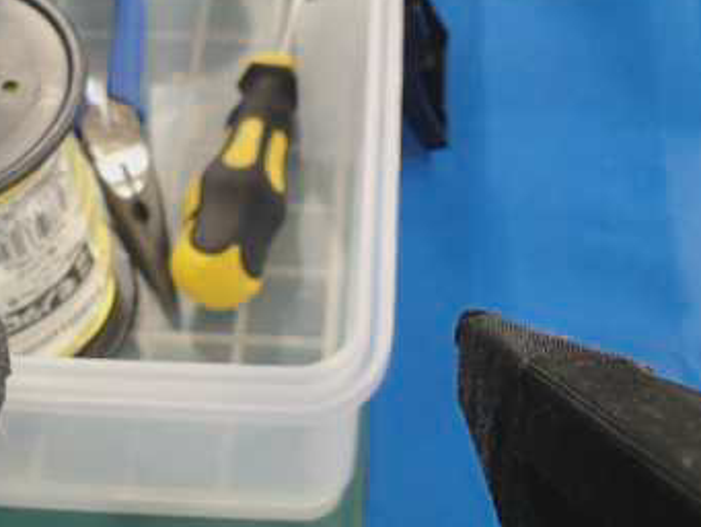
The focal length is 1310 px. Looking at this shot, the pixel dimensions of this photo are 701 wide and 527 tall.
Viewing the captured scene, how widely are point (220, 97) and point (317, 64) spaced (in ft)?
0.206

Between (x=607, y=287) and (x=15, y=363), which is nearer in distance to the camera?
(x=15, y=363)

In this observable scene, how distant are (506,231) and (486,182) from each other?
0.020 m

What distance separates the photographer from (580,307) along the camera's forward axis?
38.1 cm

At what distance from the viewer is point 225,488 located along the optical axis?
1.037 ft

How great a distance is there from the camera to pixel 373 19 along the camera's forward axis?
33.6 cm

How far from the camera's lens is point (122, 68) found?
0.416m

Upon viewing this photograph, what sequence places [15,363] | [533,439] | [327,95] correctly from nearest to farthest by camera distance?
[533,439] → [15,363] → [327,95]

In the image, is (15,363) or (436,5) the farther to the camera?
(436,5)

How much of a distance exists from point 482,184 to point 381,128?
97mm

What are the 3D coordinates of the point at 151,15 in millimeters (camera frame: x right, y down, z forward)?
(-69, -86, 450)

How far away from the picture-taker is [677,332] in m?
0.377

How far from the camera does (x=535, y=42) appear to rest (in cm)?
44.7

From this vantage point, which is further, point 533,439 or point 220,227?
point 220,227

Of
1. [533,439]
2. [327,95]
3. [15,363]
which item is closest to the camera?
[533,439]

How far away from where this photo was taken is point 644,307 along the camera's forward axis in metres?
0.382

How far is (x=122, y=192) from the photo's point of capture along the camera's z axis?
0.385m

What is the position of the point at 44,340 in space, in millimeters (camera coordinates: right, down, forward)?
(-80, 20, 339)

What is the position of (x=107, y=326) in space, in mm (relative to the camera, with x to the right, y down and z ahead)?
(-68, 17, 361)

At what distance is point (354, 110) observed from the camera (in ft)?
1.109

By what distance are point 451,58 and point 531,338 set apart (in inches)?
11.90

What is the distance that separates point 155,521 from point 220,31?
184 millimetres
